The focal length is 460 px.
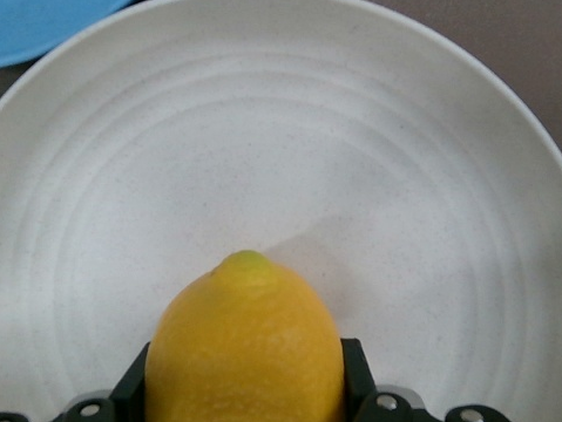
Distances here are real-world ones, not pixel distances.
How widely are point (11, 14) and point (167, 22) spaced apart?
6.4 centimetres

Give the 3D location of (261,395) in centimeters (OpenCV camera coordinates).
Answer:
(-0.5, 4.7, 11.6)

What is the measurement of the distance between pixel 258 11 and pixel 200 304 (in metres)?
0.090

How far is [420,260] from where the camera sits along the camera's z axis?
6.45 inches

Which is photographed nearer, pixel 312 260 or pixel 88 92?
pixel 88 92

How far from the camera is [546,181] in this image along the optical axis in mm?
138

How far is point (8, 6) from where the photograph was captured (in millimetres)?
158

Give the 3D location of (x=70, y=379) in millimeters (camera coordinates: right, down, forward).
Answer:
(-80, 64, 173)

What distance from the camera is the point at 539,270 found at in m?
0.148

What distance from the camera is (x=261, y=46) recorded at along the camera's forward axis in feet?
0.484

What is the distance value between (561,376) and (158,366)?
5.00 inches

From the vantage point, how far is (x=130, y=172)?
16.3cm

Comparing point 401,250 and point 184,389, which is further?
point 401,250

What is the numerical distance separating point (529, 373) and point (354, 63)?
0.120m

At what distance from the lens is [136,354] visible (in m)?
0.178

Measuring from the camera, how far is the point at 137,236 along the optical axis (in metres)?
0.169

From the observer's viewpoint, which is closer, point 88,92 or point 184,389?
point 184,389
